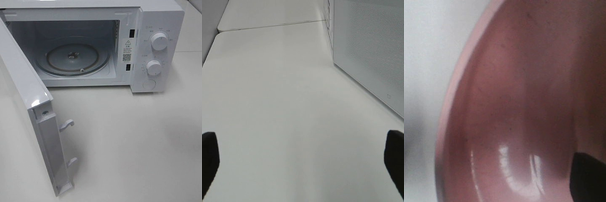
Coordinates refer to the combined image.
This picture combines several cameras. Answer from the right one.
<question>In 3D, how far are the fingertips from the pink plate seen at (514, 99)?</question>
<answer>It measures 4.1 cm.</answer>
